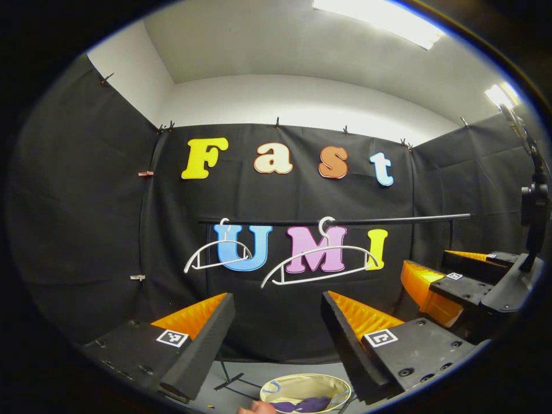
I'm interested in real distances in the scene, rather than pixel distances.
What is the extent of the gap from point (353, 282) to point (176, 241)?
1145mm

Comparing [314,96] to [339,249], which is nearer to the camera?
[339,249]

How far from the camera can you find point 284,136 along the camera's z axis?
1.15m

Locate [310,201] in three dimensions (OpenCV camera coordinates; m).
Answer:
(0.208, -0.037, 1.083)

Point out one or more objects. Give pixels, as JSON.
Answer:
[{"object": "black rail", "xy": [336, 221]}, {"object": "round cream laundry hamper", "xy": [307, 386]}, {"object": "pole", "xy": [439, 218]}]

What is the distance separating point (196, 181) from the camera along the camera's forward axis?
1.04m

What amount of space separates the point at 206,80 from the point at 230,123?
4.064ft

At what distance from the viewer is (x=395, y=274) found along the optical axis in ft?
3.46

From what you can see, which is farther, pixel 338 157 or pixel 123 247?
pixel 338 157

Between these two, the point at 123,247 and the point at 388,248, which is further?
the point at 388,248

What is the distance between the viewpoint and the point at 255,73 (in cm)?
165.1

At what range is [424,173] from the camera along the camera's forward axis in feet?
3.49

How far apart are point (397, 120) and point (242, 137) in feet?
5.61

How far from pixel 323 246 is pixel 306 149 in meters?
0.70

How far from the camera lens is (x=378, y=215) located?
1.09 m

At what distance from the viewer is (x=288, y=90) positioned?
1617 mm

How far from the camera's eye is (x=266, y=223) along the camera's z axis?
0.60 m

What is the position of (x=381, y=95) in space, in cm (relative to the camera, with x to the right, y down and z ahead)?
(126.6, -154.5, 154.8)
